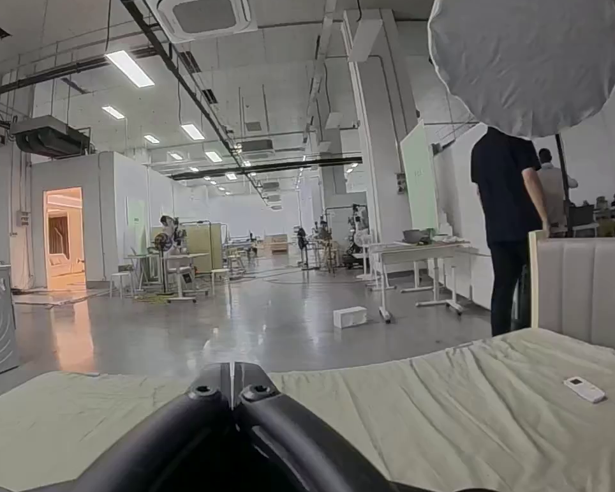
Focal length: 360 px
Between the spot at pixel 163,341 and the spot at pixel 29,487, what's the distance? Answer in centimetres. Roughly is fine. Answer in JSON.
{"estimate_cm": 311}
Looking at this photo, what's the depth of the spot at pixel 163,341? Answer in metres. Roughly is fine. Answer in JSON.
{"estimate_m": 3.41}
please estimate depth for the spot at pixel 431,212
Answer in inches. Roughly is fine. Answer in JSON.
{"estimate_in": 167}
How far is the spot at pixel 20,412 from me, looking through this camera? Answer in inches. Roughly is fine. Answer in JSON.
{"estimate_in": 30}
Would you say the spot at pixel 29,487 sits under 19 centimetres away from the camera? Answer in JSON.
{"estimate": false}
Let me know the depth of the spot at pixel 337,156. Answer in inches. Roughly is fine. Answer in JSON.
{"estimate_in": 325}
